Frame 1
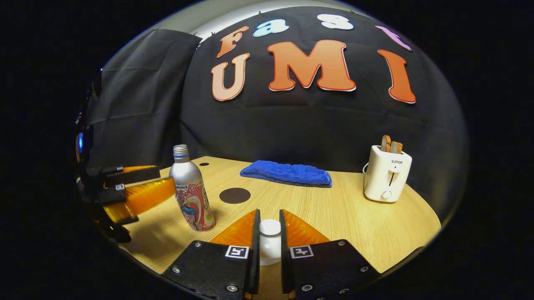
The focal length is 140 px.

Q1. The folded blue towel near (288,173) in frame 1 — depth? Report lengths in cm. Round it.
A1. 54cm

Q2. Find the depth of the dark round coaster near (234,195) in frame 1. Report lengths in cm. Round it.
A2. 41cm

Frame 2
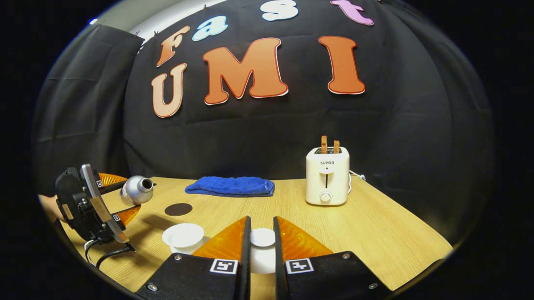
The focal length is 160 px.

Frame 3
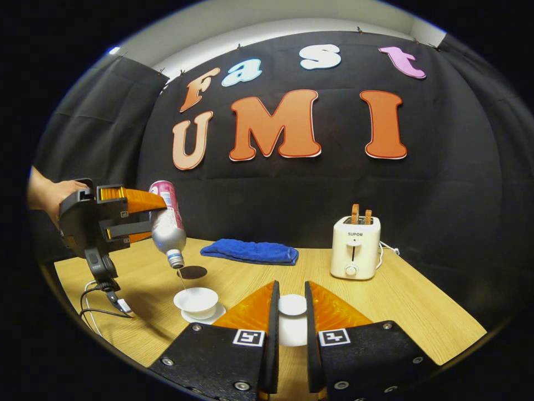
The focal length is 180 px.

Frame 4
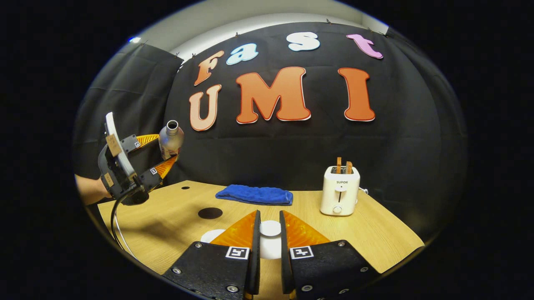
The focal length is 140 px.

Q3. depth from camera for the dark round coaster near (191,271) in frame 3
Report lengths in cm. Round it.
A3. 52cm

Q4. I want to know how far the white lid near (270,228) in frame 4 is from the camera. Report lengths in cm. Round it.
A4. 11cm

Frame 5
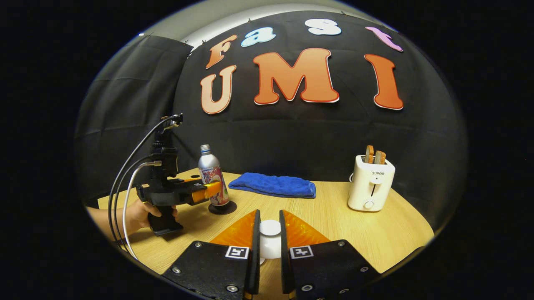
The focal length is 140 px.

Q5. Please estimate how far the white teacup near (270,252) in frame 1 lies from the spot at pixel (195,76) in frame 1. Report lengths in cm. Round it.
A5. 132cm

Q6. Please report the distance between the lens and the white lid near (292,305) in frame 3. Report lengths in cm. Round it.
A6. 11cm

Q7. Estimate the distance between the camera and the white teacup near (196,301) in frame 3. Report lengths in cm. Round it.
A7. 25cm

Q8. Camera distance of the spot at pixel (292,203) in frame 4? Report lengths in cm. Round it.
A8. 57cm

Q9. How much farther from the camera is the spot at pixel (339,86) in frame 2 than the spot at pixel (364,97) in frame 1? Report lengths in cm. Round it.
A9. 12cm

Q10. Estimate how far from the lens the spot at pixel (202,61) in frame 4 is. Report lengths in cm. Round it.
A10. 87cm

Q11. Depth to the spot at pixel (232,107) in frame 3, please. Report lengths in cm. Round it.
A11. 77cm

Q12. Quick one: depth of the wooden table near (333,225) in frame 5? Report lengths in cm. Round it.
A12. 29cm

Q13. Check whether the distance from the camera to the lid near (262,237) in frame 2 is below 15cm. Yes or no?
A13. yes

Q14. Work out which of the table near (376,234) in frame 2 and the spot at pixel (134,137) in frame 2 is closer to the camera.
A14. the table near (376,234) in frame 2

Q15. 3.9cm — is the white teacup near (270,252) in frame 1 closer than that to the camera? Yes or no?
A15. no

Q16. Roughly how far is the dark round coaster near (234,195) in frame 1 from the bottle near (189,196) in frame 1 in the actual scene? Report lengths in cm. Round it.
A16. 23cm

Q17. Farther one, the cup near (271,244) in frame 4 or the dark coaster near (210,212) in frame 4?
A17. the dark coaster

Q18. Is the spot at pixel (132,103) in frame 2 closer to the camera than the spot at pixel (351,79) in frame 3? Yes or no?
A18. no

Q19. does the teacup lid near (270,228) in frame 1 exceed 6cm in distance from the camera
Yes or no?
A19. yes

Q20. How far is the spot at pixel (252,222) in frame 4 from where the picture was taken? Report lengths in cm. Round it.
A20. 12cm

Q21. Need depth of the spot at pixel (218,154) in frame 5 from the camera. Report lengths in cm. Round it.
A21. 81cm

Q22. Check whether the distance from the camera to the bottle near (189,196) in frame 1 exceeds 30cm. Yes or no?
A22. no

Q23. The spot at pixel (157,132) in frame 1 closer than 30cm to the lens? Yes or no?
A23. no

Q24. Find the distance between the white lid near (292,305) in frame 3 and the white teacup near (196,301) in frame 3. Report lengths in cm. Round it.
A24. 24cm

